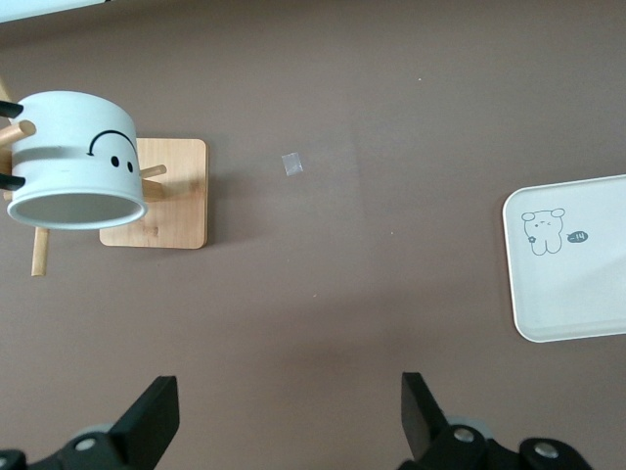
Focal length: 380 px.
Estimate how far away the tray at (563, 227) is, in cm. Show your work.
Physical span ≈ 21.8 cm
Edge pixels: (562, 183), (579, 337)
Span in pixels = √((579 - 562)² + (337 - 183)²) = 155 px
Depth = focal length · physical span / span in pixels = 380 · 21.8 / 155 = 53.4 cm
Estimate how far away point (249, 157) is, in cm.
55.2
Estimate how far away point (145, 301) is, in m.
0.569
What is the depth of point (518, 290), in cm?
53.4
